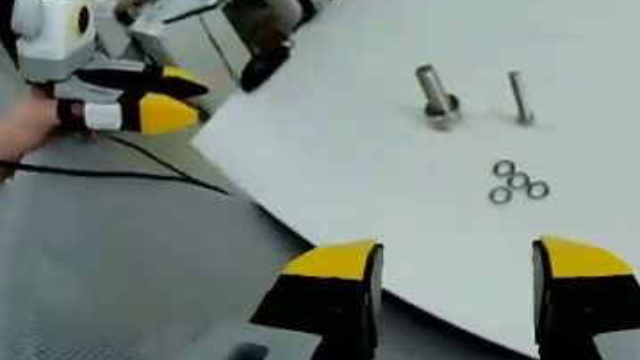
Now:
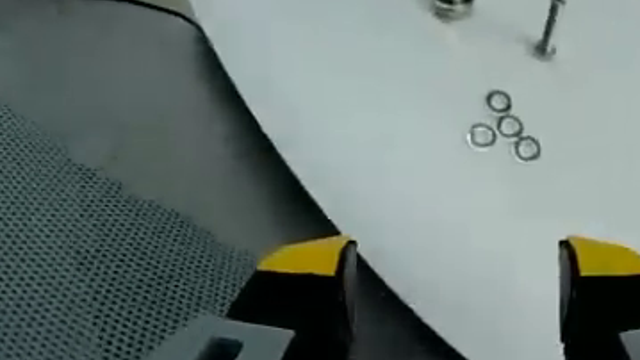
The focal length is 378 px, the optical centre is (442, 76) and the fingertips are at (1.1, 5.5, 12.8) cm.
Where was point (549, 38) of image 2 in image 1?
[523, 106]
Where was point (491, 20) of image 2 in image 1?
[476, 114]
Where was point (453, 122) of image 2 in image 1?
[472, 193]
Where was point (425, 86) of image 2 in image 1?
[443, 178]
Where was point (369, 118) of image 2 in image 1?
[409, 214]
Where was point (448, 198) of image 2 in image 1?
[489, 248]
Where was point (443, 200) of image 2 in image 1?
[485, 250]
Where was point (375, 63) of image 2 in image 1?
[400, 175]
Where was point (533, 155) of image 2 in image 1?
[544, 193]
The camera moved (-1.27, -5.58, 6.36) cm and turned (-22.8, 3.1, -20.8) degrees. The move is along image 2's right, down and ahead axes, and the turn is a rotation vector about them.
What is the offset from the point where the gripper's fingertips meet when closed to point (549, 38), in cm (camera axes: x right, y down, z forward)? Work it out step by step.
Match in image 1: (523, 106)
Lens distortion: small
Without the rotation = (523, 106) rotated by (22.8, -3.1, 20.8) degrees = (516, -20)
Parallax in y = -20 - 38 = -58 px
Pixels from centre = -20 - 76 = -96 px
Depth = (focal length · move down - pixels from centre · move ahead) / parallax = (378 · (-5.58) - (-96) · 6.36) / (-58) = (-2109.24 - (-610.56)) / (-58) = -1498.68 / (-58) = 25.8 cm
Right of the camera ≈ 7.6 cm
Down from the camera ≈ -2.7 cm
Offset = (right, down, depth) - fingertips = (7.6, -2.7, 25.8) - (1.1, 5.5, 12.8) = (6.5, -8.2, 13.0) cm
Between the fingers? no
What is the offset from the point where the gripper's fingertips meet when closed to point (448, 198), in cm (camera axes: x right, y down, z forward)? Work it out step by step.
Match in image 1: (489, 248)
Lens distortion: too large to triangulate
Estimated depth ≈ 22.9 cm
Right of the camera ≈ 0.3 cm
Down from the camera ≈ 7.7 cm
Offset = (right, down, depth) - fingertips = (0.3, 7.7, 22.9) - (1.1, 5.5, 12.8) = (-0.8, 2.2, 10.1) cm
Between the fingers? no
